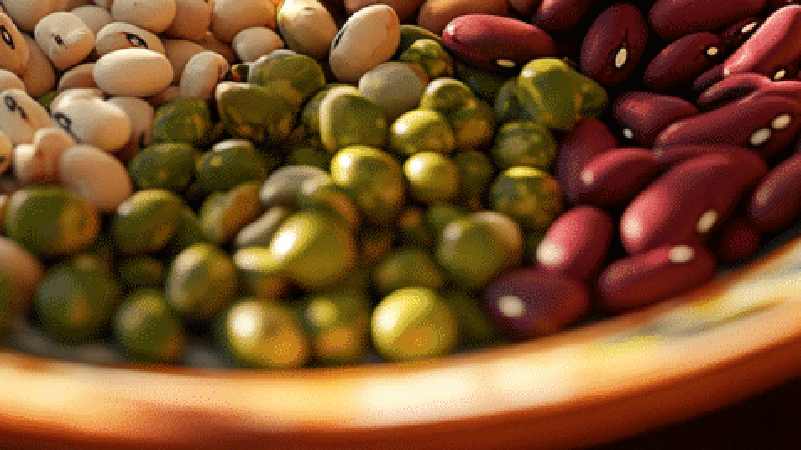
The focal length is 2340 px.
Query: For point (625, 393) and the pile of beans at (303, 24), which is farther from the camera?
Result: pile of beans at (303, 24)
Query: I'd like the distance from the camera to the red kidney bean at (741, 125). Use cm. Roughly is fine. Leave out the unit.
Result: 26
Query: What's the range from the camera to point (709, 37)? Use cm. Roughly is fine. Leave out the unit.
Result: 28
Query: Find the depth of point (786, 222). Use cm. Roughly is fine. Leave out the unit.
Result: 25
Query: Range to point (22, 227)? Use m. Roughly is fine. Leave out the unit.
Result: 0.26
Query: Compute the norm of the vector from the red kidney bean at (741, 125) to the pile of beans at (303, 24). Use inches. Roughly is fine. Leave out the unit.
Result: 2
